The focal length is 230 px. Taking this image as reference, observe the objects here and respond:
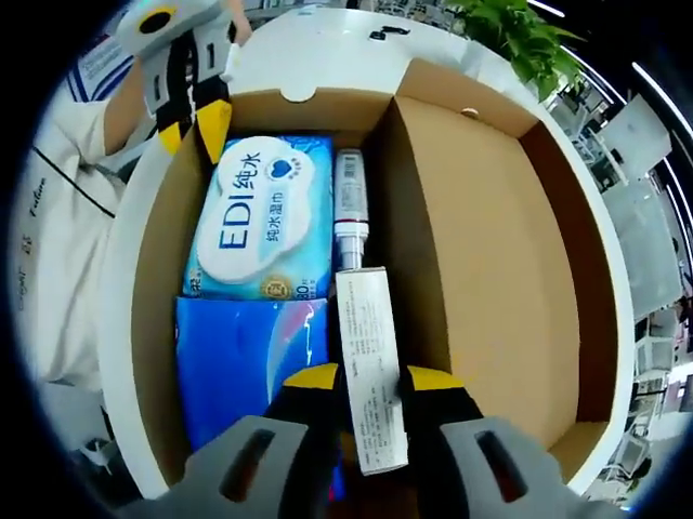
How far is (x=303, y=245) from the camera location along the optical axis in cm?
12.6

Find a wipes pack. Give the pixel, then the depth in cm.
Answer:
[263,216], 12.2 cm

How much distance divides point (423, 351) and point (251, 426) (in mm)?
87

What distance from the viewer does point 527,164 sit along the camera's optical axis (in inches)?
6.51

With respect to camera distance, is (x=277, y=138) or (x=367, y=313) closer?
(x=367, y=313)

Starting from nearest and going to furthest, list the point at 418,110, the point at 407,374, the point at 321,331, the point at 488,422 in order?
the point at 488,422 < the point at 407,374 < the point at 321,331 < the point at 418,110

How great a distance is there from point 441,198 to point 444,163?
30mm

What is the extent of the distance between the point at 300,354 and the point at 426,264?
3.09 inches

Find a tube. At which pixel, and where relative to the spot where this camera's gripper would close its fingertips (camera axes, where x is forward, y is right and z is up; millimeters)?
[349,205], offset (42, -24, 100)

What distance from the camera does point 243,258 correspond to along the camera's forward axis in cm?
11.2

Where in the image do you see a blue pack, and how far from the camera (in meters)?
[249, 357], 0.101 meters

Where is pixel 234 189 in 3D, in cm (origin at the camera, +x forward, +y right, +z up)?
(12.3, -8.4, 4.7)

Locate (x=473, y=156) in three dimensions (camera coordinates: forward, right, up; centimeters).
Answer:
(13.9, 7.8, 7.8)

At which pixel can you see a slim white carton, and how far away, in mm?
(368, 368), 103 mm

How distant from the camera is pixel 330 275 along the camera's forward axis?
0.448ft

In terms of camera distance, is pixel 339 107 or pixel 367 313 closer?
pixel 367 313

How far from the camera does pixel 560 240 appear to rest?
0.475 ft

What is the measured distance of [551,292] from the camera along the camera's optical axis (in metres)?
0.122

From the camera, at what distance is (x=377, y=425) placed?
9.2 centimetres

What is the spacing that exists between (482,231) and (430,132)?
78 millimetres

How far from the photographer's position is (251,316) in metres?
0.108
